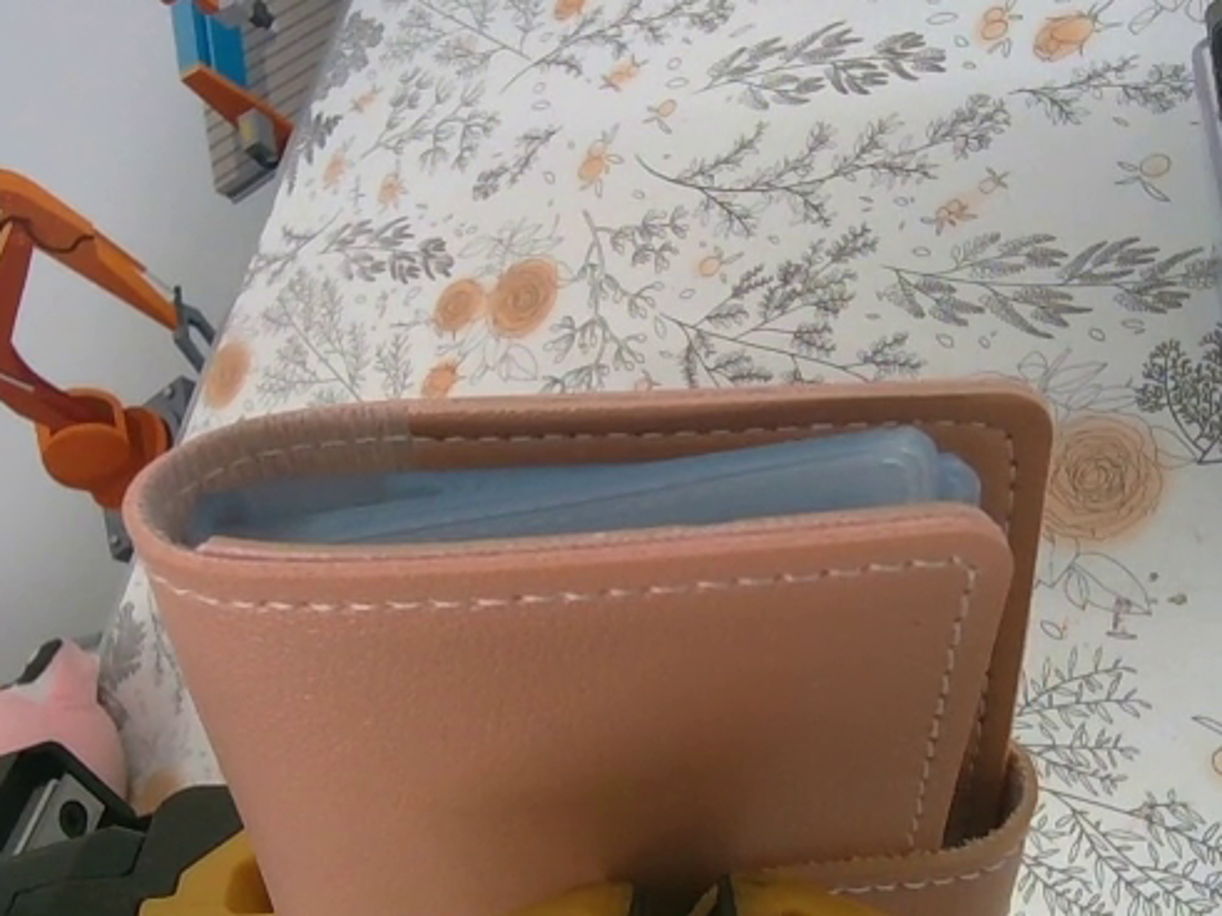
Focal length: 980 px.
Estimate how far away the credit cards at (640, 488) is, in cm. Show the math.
Physical size ≈ 6.5 cm
Endpoints: (186, 525), (960, 463)
Size in pixels = sqrt((960 - 186)^2 + (525 - 463)^2) = 776 px
Depth = focal length * physical size / size in pixels = 980 * 6.5 / 776 = 8.2 cm
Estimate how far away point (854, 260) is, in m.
0.356
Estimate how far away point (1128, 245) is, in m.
0.305
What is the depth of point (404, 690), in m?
0.074
